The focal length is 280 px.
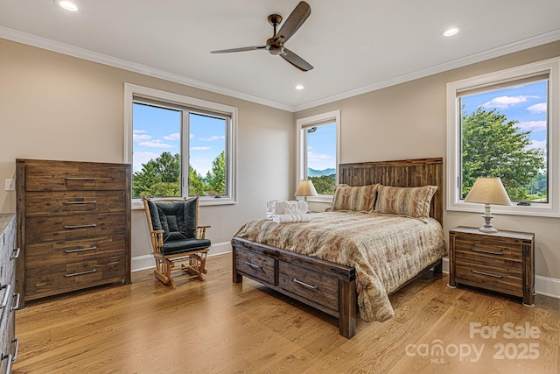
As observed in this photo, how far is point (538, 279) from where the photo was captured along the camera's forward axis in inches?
115

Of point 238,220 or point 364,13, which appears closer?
point 364,13

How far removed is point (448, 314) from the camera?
2.45 metres

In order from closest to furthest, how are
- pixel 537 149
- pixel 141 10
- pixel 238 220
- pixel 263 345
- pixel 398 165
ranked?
pixel 263 345, pixel 141 10, pixel 537 149, pixel 398 165, pixel 238 220

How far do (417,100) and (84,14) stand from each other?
3.91 meters

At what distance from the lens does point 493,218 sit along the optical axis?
320cm

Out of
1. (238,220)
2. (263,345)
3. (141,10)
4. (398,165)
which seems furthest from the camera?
(238,220)

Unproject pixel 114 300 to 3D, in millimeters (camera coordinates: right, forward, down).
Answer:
(-1618, 2729, 1110)

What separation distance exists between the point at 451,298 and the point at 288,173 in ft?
11.4

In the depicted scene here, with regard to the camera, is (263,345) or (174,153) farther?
(174,153)

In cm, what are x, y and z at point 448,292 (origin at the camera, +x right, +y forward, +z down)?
(175, 291, 110)

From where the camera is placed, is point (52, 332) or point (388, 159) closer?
point (52, 332)

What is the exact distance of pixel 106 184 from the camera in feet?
9.89

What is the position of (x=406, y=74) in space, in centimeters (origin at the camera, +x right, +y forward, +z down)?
(175, 388, -157)

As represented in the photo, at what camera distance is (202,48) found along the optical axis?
318 centimetres

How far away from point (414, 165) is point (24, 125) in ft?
15.1

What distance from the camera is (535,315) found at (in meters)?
2.41

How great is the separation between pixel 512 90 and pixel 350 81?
195cm

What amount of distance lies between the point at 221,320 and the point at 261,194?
2914 mm

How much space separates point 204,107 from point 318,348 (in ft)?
11.9

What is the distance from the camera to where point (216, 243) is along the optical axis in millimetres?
4461

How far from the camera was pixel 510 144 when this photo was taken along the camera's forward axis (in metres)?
3.21

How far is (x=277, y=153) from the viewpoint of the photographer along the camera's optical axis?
17.6 feet
